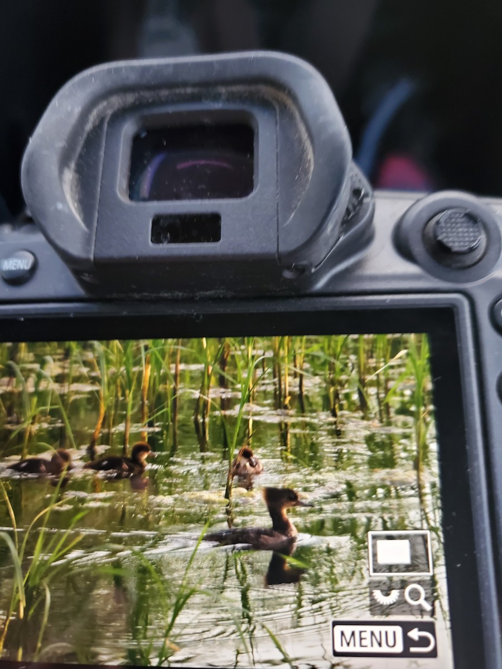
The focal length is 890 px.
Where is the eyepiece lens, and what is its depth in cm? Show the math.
Location: (192, 163)
Edge pixels: (130, 169), (252, 157)
Apparent span = sqrt((252 - 130)**2 + (169 - 157)**2) = 123 px
Physical span ~ 1.8 cm
Depth = focal length * physical span / apparent span = 890 * 1.8 / 123 = 13.0 cm
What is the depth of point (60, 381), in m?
0.138
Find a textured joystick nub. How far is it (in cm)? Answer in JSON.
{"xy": [455, 238], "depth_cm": 12.9}
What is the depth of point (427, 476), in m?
0.129
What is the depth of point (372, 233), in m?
0.131
